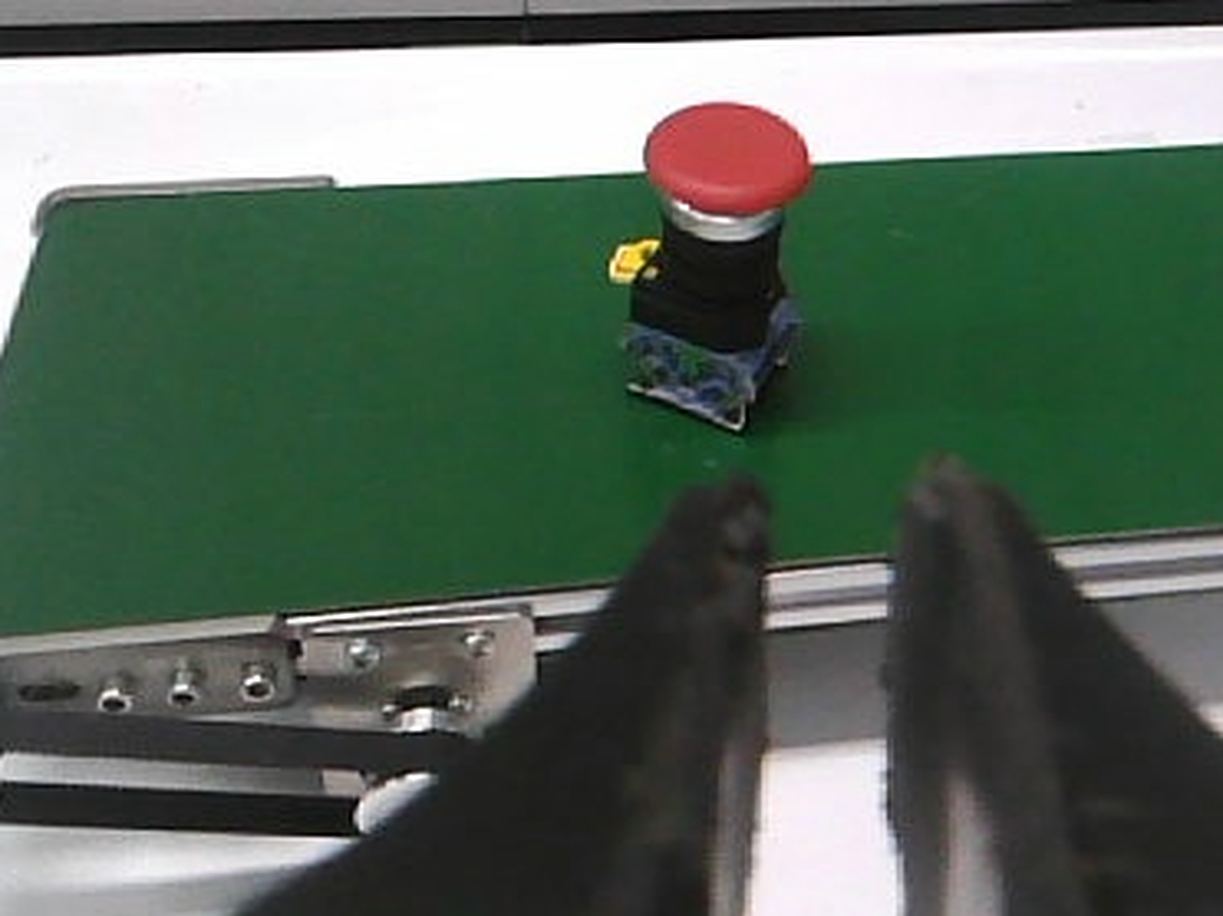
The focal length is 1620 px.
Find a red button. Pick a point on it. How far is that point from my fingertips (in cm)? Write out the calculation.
Where the fingertips would meet: pixel (831, 684), depth ≈ 11.6 cm
Red button: pixel (736, 159), depth ≈ 37.7 cm
Forward = object depth - fingertip depth = 37.7 - 11.6 = 26.1 cm
Right of the fingertips ≈ -2.3 cm
Down from the fingertips ≈ -4.8 cm
Distance = √(forward² + right² + down²) = √(26.1² + (-2.3)² + (-4.8)²) = 26.6 cm
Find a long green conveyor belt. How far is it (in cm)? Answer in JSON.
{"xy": [281, 403], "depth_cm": 40.0}
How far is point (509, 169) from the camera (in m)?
0.592
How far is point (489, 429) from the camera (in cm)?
39.8
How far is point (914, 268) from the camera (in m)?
0.456
